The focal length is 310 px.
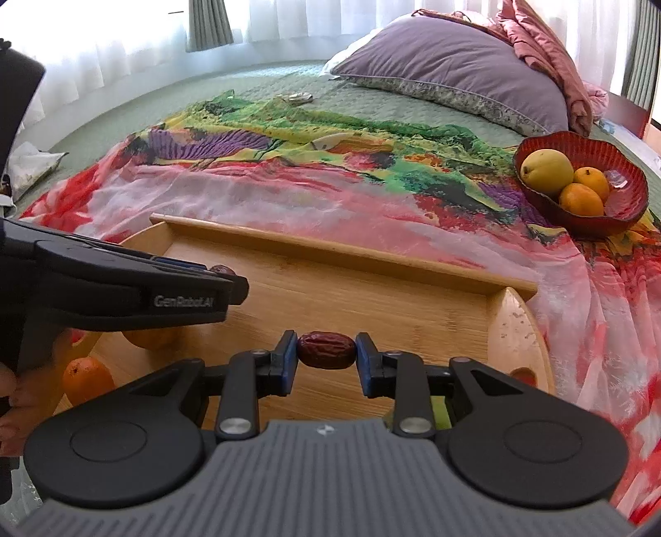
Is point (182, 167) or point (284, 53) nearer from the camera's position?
point (182, 167)

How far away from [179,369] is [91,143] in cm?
93.2

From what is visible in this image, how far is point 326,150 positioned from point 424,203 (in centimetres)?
17.9

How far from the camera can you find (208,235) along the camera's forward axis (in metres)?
0.277

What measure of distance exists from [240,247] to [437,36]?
0.781m

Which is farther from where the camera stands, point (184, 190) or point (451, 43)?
point (451, 43)

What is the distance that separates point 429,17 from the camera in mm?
658

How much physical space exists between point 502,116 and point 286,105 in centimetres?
48.6

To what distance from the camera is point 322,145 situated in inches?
17.08

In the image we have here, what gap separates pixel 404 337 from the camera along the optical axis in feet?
0.667

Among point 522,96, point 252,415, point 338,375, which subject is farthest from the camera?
point 522,96

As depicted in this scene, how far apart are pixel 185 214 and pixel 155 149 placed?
233 mm

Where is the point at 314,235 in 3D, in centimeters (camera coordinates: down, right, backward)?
(-2.7, -1.2, -29.2)

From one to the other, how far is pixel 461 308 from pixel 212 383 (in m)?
0.190

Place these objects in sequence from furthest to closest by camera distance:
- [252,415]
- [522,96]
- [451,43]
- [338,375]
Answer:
[451,43] > [522,96] > [338,375] > [252,415]

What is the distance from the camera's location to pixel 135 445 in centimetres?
4.4

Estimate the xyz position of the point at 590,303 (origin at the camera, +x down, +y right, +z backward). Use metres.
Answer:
(0.035, 0.226, -0.191)

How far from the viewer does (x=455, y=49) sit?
0.595m

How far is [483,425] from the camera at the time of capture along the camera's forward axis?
53mm

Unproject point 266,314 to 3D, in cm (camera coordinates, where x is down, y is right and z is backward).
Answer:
(3.8, -4.5, -22.1)

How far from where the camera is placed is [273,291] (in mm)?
237

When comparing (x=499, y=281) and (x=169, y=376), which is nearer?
(x=169, y=376)

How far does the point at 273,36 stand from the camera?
1263 millimetres
